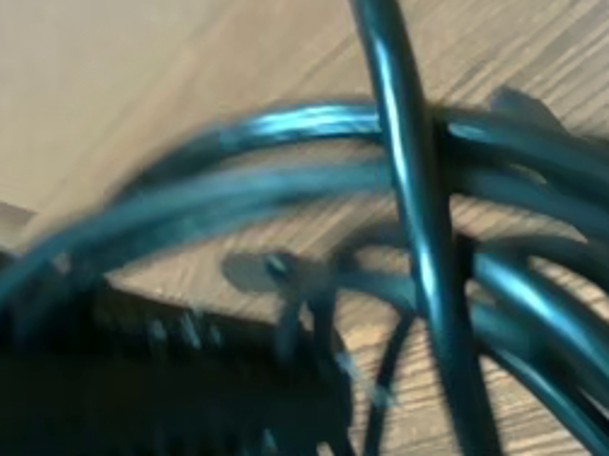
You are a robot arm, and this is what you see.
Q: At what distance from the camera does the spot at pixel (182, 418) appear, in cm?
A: roughly 12.0 cm
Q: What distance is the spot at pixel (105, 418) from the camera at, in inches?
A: roughly 4.5 in
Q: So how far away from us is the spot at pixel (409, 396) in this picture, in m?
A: roughly 0.389 m
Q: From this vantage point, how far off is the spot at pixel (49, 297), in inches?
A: roughly 4.6 in
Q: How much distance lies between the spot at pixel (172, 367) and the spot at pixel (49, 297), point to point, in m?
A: roughly 0.021 m
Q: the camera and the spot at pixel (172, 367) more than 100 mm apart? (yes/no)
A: yes
